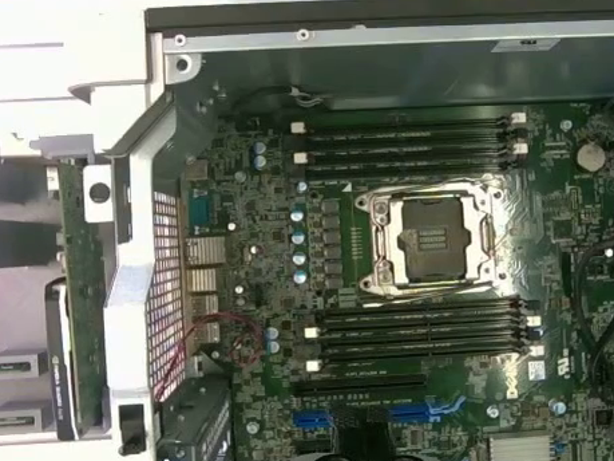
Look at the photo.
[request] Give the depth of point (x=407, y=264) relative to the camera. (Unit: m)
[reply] The camera is 0.357 m from point (x=407, y=264).
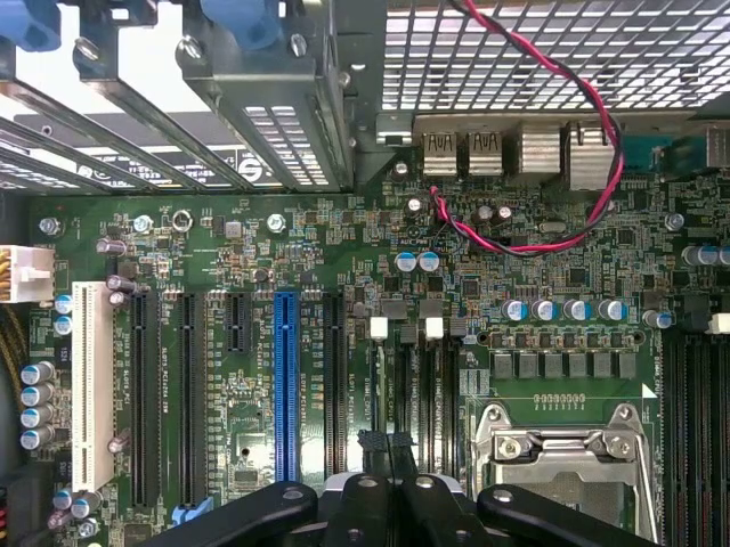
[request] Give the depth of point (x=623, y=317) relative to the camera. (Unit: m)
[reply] The camera is 0.185 m from point (x=623, y=317).
